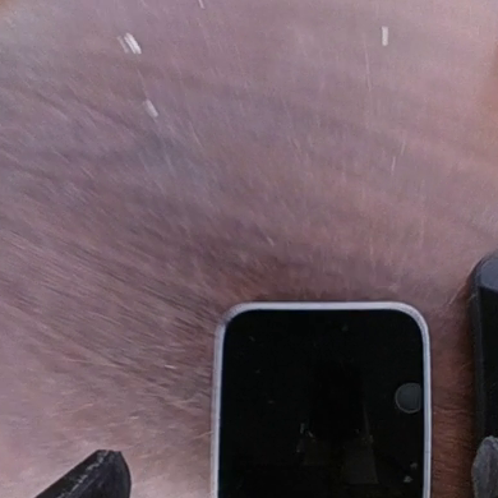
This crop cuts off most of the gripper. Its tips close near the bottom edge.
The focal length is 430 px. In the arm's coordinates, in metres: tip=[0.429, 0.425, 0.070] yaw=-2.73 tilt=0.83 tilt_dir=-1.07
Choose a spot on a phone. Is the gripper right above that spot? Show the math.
Phone: pixel (322, 407)
Spot straight below the gripper: (313, 457)
Offset right in the image ≈ 0.003 m
Offset up in the image ≈ 0.017 m
Image right, in the arm's axes = (cos(yaw), sin(yaw)) = (cos(-2.73), sin(-2.73)) = (-0.916, -0.400)
Image up, in the arm's axes = (-sin(yaw), cos(yaw)) = (0.400, -0.916)
Move = offset right × image right + offset up × image up = 0.003 × (-0.916, -0.400) + 0.017 × (0.400, -0.916) = (0.004, -0.017) m
Goal = tip + move = (0.429, 0.425) + (0.004, -0.017) = (0.433, 0.408) m
Distance to move = √(0.004² + (-0.017)²) = 0.017 m
Lined up (within 0.02 m)? 0.017 < 0.02, so yes
